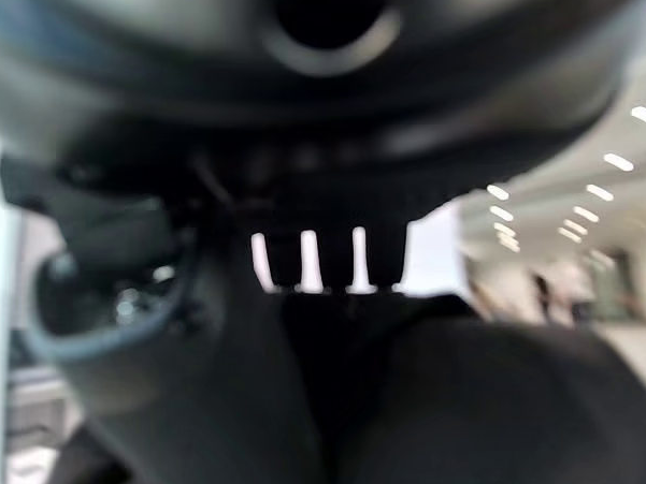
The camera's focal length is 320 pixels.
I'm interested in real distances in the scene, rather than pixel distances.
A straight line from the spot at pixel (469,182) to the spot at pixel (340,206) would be 1 inch long.
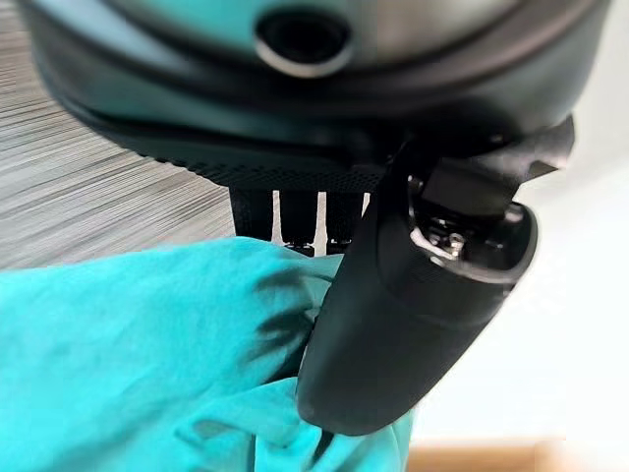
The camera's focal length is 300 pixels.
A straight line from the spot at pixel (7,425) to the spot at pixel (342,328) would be 5 inches long.
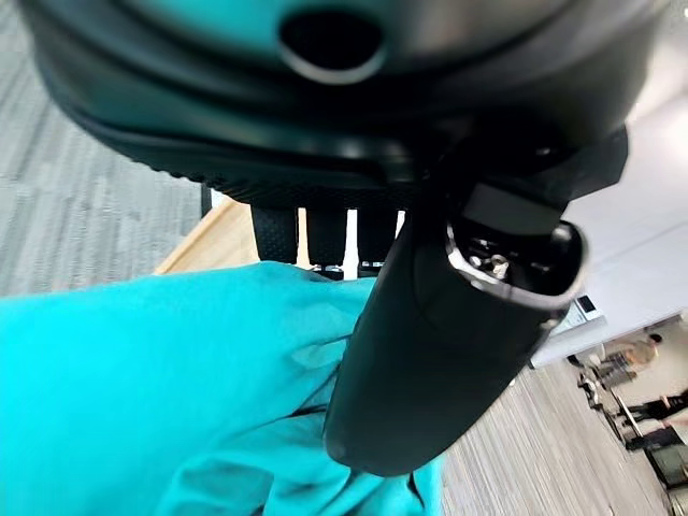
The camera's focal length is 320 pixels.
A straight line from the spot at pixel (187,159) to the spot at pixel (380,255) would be 3 inches long.
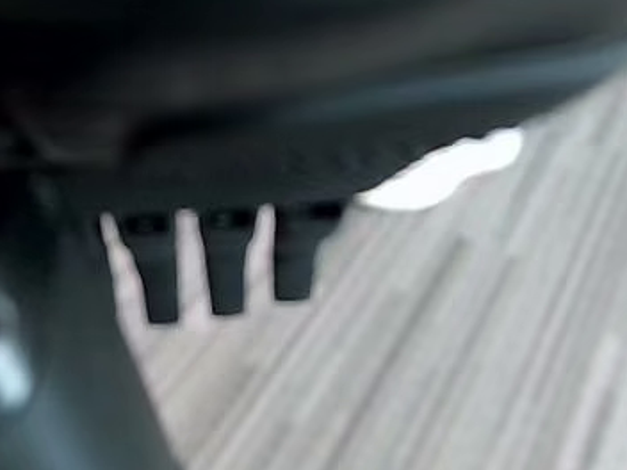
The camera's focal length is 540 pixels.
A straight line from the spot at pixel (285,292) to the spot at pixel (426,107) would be 3 inches long.
